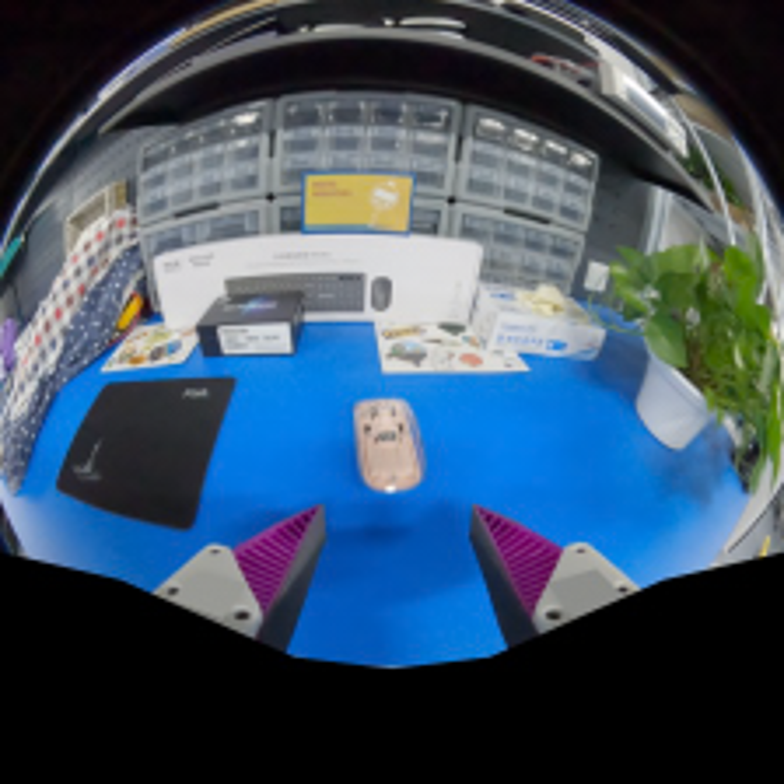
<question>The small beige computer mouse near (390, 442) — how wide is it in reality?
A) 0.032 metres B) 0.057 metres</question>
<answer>B</answer>
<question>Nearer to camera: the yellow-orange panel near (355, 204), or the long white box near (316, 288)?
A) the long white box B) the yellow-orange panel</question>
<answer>B</answer>
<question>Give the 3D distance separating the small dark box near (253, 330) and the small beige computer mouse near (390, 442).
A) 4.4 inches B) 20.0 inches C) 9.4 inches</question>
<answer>C</answer>
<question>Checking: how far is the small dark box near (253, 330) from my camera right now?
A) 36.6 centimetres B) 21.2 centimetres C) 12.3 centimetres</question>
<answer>A</answer>
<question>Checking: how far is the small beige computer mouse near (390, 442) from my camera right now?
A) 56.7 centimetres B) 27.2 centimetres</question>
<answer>B</answer>
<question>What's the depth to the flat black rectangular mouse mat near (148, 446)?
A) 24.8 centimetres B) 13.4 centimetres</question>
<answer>A</answer>
